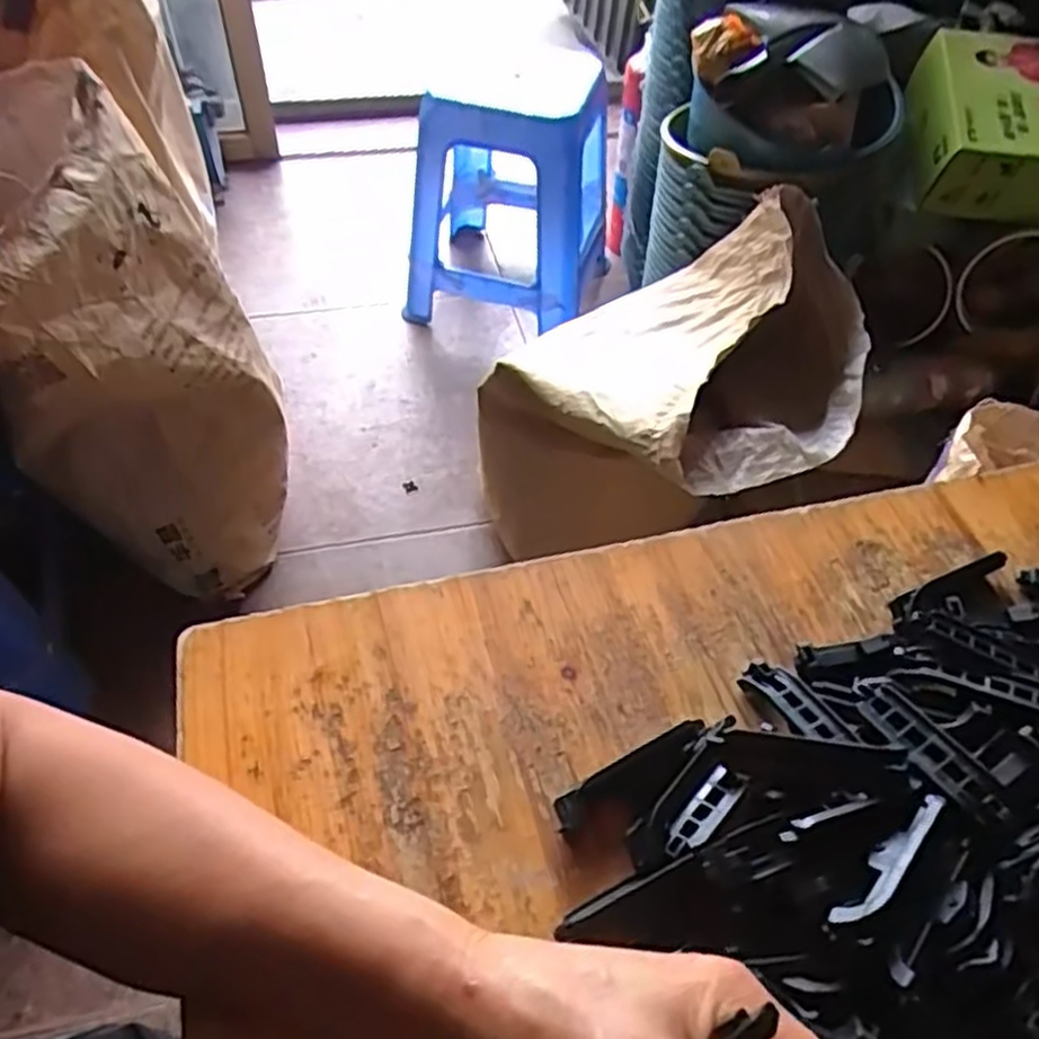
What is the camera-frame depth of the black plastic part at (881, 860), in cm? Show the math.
Edges: (938, 795), (847, 924)
True size across the line of sight ~ 5.7 cm
Size in the image = sqrt((938 - 847)**2 + (924 - 795)**2) = 158 px
Focal length ~ 830 px
Depth = focal length * true size / size in the image = 830 * 5.7 / 158 = 29.9 cm
